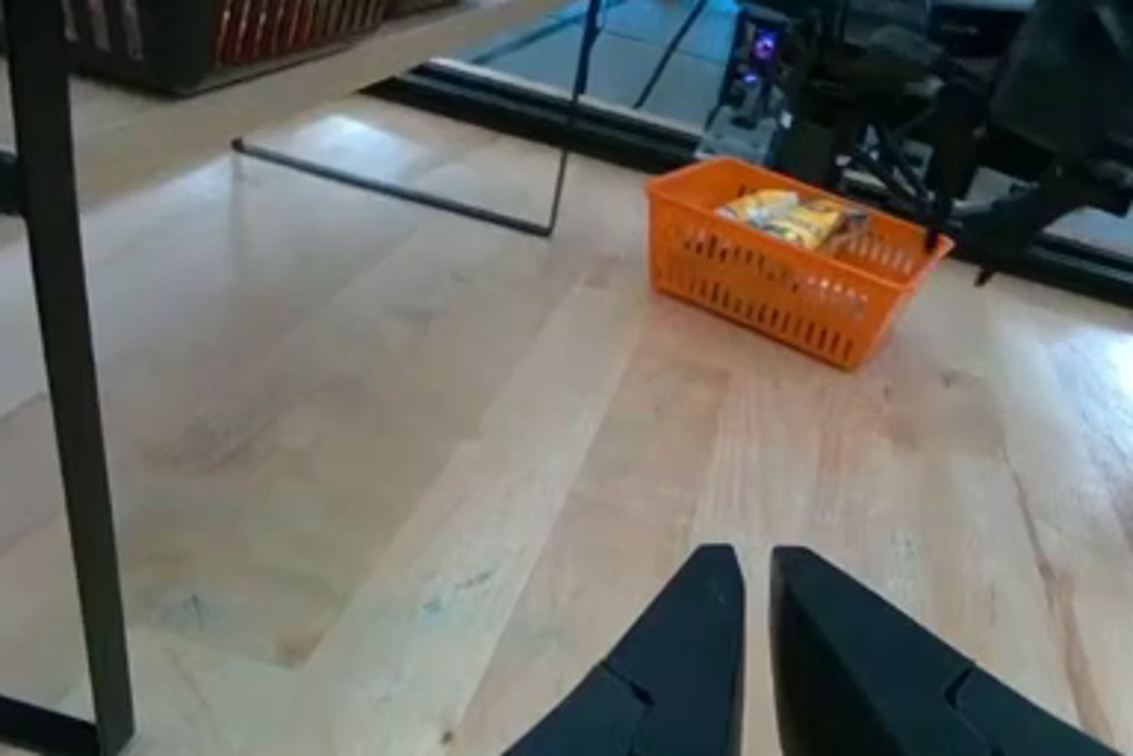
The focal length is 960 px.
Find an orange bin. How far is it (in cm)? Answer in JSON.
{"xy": [821, 299], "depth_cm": 50.6}
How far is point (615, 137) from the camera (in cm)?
74.8
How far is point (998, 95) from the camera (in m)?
0.42
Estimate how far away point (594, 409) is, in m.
0.43
